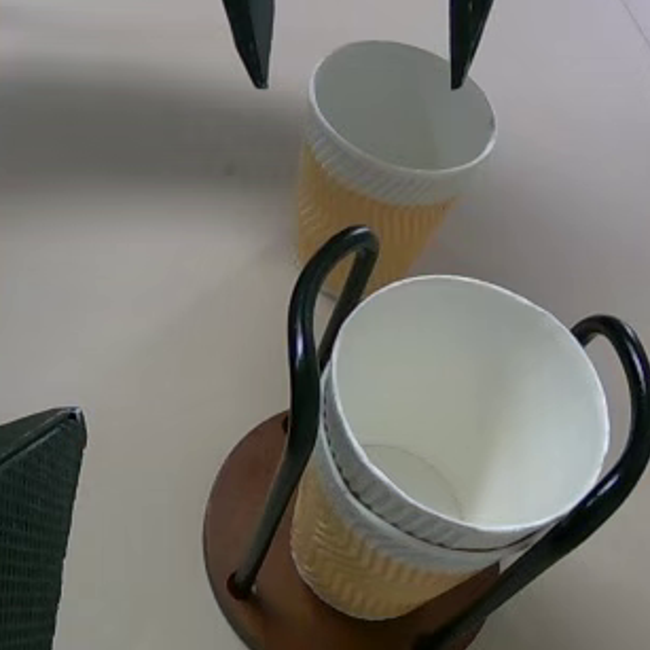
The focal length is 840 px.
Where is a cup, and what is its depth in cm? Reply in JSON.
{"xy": [394, 142], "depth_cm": 33.9}
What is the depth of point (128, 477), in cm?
29.5
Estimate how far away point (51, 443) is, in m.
0.092
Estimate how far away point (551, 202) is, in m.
0.420
